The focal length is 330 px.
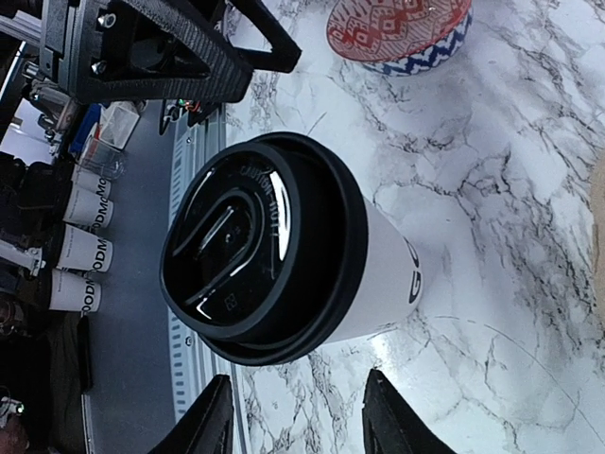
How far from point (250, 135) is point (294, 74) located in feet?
0.274

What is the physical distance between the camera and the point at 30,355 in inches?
27.75

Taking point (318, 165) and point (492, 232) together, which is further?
point (492, 232)

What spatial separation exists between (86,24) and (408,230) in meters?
0.205

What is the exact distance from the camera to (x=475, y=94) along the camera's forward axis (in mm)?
191

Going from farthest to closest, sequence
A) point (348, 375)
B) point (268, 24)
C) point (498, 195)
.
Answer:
point (348, 375) > point (498, 195) > point (268, 24)

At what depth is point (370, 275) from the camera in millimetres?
109

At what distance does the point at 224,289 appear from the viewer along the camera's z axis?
106 millimetres

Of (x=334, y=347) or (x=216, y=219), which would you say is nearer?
(x=216, y=219)

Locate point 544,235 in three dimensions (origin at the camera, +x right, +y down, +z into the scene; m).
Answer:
(0.139, 0.006, 0.144)

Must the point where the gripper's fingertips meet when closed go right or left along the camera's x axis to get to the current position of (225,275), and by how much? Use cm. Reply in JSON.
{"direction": "left", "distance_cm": 2.4}

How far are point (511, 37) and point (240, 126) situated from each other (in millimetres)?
293

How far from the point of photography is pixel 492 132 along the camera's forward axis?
0.178 metres

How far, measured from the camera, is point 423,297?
0.183 m

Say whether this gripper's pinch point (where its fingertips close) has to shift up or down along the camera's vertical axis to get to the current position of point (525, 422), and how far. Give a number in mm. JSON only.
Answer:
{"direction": "down", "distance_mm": 53}

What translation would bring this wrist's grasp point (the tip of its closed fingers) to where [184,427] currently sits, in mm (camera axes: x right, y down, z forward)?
(-27, -4, -30)

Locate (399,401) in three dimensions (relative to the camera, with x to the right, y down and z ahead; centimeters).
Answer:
(2.7, 4.6, 7.3)

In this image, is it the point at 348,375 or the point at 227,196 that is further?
the point at 348,375

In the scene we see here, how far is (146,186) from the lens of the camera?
0.509 meters

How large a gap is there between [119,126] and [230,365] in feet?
2.051

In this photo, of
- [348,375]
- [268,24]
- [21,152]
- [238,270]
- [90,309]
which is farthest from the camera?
[21,152]

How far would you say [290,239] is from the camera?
0.092 meters

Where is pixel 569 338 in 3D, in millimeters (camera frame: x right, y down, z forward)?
(143, 59, 121)

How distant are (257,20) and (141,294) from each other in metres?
0.401

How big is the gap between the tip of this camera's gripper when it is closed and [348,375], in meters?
0.121

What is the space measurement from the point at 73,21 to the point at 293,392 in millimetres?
258

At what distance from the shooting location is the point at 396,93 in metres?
0.235
